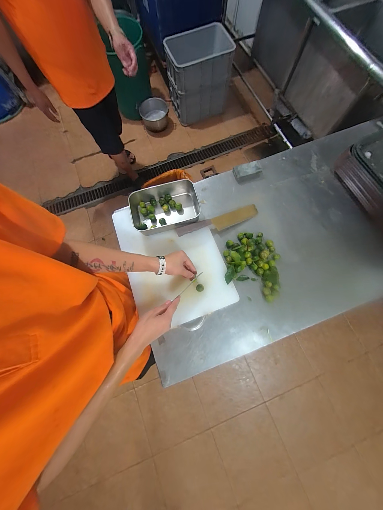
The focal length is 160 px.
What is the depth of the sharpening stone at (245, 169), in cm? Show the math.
Endpoints: (233, 173), (261, 166)
Real size: about 11.0 cm
Size in the image = sqrt((261 - 233)^2 + (173 - 166)^2) = 29 px
Distance from the camera = focal length * real size / size in the image = 160 * 11.0 / 29 = 60.7 cm
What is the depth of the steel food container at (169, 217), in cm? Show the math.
Endpoints: (130, 215), (198, 199)
Real size: about 23.9 cm
Size in the image = sqrt((198 - 130)^2 + (215 - 199)^2) = 70 px
Distance from the camera = focal length * real size / size in the image = 160 * 23.9 / 70 = 54.6 cm
